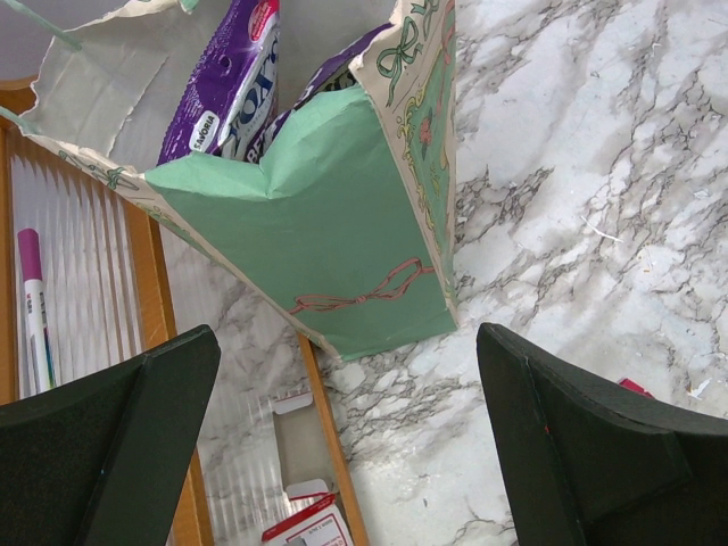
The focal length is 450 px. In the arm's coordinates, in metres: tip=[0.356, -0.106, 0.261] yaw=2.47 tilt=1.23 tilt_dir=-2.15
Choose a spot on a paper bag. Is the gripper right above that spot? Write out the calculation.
Paper bag: at (331, 217)
Spot straight below the gripper: (437, 394)
Offset right in the picture ≈ -0.019 m
Offset up in the picture ≈ 0.062 m
Picture right, in the arm's axes = (cos(yaw), sin(yaw)) = (cos(2.47), sin(2.47)) = (-0.783, 0.622)
Picture up, in the arm's axes = (-sin(yaw), cos(yaw)) = (-0.622, -0.783)
Move = offset right × picture right + offset up × picture up = -0.019 × (-0.783, 0.622) + 0.062 × (-0.622, -0.783) = (-0.024, -0.060) m
New position = tip + move = (0.356, -0.106) + (-0.024, -0.060) = (0.332, -0.166) m
Length of the move = √((-0.024)² + (-0.060)²) = 0.065 m
Lined up (within 0.02 m)? 0.065 ≥ 0.02, so no
